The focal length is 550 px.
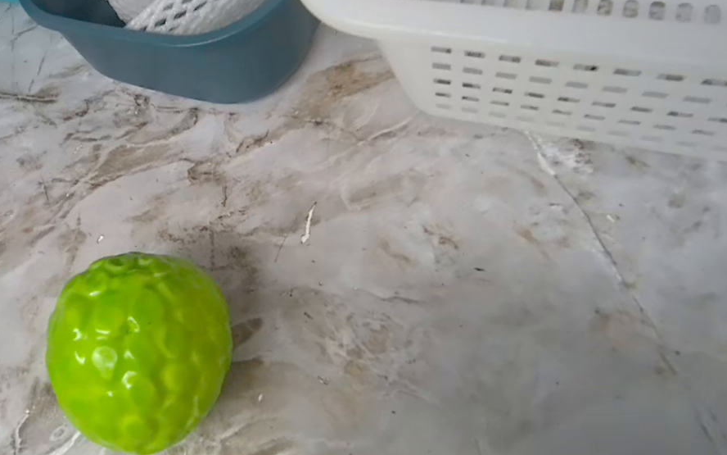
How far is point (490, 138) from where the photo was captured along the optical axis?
0.885 ft

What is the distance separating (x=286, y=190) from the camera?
26.8cm

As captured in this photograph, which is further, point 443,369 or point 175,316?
point 443,369

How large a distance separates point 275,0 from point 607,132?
13.6 cm

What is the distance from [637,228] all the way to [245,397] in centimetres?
16.7

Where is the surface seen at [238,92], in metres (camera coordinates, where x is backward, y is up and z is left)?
(-0.269, 0.063, 0.063)

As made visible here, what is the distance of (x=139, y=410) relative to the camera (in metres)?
0.183

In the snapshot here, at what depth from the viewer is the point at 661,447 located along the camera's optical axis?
0.224 meters

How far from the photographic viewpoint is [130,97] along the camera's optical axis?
29.6 cm

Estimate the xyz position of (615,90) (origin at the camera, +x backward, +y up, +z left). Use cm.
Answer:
(-20.5, 4.1, -7.6)

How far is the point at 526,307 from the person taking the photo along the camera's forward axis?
0.796ft

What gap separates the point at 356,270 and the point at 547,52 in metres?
0.118

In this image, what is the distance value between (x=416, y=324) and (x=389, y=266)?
2.5 centimetres

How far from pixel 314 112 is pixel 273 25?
55mm

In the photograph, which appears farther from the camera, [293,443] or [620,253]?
[620,253]

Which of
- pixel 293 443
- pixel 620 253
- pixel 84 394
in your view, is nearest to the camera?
pixel 84 394

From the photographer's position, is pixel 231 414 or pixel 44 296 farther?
pixel 44 296

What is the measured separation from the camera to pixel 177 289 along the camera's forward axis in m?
0.194

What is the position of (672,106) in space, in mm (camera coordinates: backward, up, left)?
(-208, 36, -92)

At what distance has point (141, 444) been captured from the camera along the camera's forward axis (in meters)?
0.192

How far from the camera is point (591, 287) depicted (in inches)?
9.61

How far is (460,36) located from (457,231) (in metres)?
0.104

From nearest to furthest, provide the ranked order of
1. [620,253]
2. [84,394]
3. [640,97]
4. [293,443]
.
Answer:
[84,394], [640,97], [293,443], [620,253]
